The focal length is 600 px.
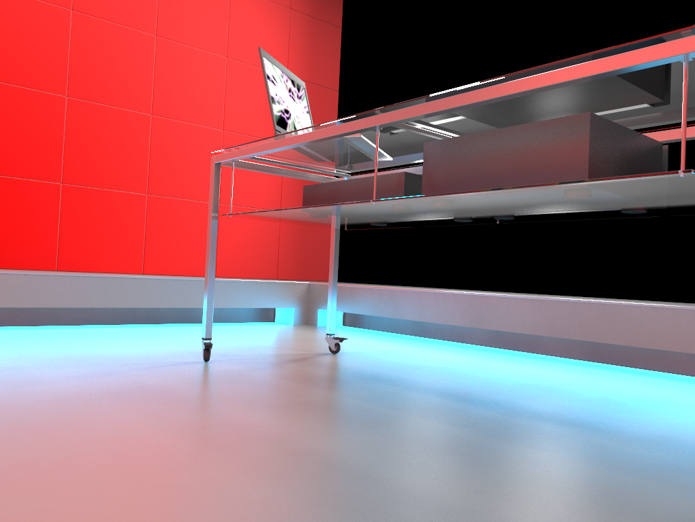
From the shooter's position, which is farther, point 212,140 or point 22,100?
point 212,140

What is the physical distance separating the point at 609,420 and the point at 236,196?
321cm

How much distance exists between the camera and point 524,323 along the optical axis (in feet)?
8.07

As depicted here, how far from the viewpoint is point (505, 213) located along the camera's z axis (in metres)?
1.51

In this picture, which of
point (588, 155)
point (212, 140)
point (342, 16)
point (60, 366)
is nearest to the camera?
point (588, 155)

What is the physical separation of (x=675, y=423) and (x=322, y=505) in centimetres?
98

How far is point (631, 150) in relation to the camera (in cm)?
127

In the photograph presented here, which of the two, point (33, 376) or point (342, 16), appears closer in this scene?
point (33, 376)

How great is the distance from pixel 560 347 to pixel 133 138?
2.74 metres

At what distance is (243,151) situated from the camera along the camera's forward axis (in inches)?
72.4

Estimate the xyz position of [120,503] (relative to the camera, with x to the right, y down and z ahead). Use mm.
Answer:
(-287, 306, 762)

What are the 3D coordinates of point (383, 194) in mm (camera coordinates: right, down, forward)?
(95, -174, 1583)

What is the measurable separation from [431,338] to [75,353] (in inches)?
68.0

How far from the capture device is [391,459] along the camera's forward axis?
1.00m

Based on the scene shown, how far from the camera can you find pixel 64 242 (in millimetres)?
3443

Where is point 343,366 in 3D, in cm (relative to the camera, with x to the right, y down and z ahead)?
(-1, 35, 201)

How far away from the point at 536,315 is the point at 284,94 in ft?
4.33

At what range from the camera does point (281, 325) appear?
11.4ft

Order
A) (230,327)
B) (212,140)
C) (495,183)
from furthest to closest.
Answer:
1. (212,140)
2. (230,327)
3. (495,183)

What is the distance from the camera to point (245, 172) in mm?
4212

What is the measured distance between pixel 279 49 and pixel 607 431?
380 centimetres

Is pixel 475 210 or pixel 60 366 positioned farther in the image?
pixel 60 366

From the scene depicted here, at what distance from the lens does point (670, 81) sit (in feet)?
3.63
